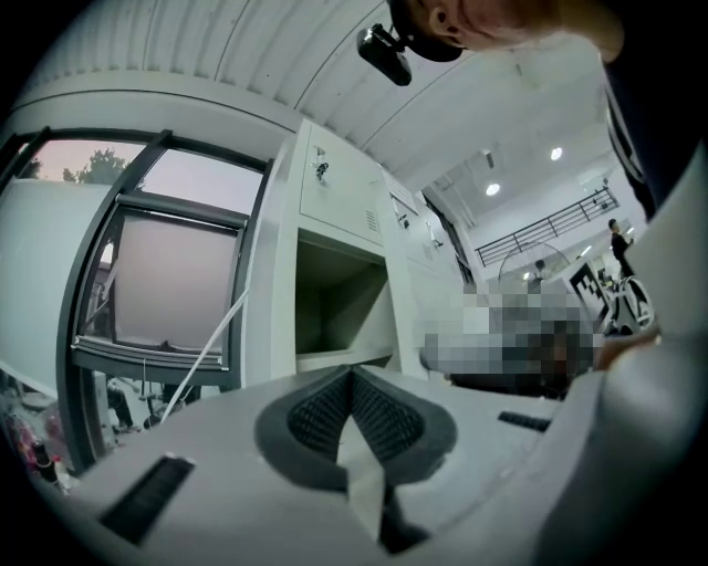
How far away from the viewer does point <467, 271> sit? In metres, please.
Estimated at 4.273 metres.
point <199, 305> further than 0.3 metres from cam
Yes
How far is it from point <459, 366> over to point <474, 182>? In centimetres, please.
I'd say 585.9 centimetres.
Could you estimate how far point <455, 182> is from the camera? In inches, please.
It's 151.8 inches away.
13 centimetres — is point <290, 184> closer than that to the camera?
No
